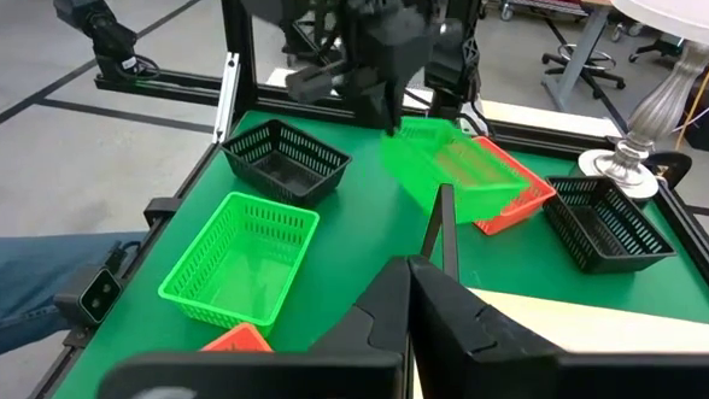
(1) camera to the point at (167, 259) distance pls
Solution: Approx. 0.468 m
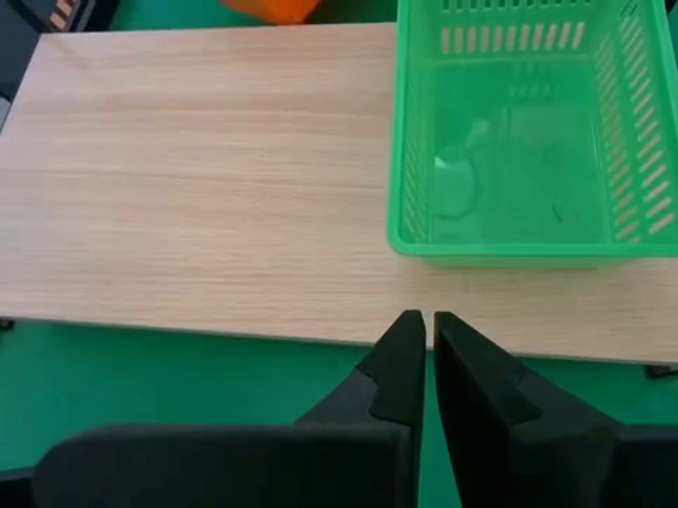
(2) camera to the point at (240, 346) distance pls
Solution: Approx. 0.277 m
